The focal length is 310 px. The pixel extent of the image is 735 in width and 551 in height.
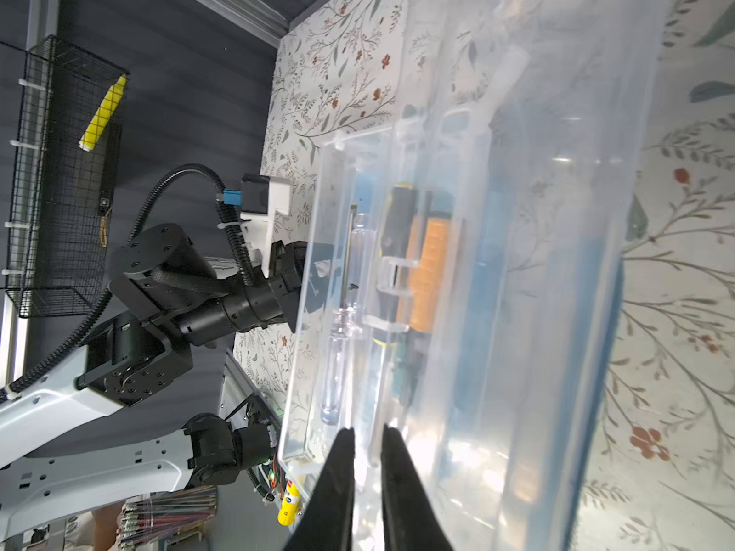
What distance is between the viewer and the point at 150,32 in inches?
23.01

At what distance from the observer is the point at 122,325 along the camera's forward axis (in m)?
0.308

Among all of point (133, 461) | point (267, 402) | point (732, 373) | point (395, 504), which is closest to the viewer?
point (395, 504)

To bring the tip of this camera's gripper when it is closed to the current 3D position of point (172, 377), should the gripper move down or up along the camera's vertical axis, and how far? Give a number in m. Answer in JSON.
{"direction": "down", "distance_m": 0.047}

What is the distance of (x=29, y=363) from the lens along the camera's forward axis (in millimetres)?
566

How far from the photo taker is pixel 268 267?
318 mm

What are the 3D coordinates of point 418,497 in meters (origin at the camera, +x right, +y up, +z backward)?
(0.011, -0.044, -0.067)

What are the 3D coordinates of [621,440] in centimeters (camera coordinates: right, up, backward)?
(17.1, -10.3, -20.8)

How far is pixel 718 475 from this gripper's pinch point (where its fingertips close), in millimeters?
223

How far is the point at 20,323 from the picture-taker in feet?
1.785

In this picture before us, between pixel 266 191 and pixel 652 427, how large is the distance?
1.103 feet

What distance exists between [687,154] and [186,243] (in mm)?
378

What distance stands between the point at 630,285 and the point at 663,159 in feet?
0.262

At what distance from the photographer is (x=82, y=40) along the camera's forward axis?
53.0 cm

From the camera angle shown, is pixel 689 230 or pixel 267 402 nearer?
pixel 689 230

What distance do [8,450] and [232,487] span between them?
0.524 meters

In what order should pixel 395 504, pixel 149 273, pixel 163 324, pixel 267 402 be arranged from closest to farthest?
pixel 395 504, pixel 149 273, pixel 163 324, pixel 267 402

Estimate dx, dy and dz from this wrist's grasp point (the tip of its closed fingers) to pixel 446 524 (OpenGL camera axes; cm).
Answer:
(6.0, -12.7, -14.1)

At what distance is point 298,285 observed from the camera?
1.012ft

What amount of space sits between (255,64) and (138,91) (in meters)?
0.251

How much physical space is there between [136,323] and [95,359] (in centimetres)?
4.8

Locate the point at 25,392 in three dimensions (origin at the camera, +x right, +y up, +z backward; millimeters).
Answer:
(-313, -100, -286)

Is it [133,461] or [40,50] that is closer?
[133,461]

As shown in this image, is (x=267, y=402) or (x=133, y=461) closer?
(x=133, y=461)

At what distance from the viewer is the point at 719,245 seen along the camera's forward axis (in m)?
0.180

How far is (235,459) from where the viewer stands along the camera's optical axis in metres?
0.507

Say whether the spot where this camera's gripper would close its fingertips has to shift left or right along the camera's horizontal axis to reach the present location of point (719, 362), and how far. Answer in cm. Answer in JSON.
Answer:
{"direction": "right", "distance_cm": 20.4}
